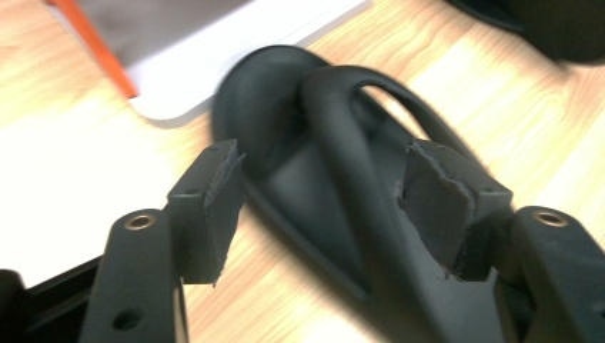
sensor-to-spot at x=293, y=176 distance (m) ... 0.19
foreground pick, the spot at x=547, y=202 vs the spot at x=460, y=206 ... spot at x=460, y=206
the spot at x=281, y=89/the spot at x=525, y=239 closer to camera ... spot at x=525, y=239
